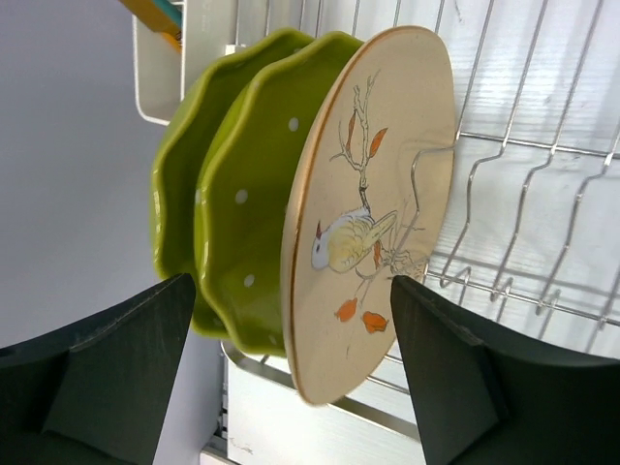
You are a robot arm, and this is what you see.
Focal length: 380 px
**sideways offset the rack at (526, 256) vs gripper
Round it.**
right by 17 cm

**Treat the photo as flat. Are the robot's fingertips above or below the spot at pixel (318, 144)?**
below

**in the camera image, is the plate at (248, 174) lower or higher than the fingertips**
higher

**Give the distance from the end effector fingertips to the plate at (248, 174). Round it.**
approx. 6 cm

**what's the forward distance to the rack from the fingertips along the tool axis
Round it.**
approx. 9 cm

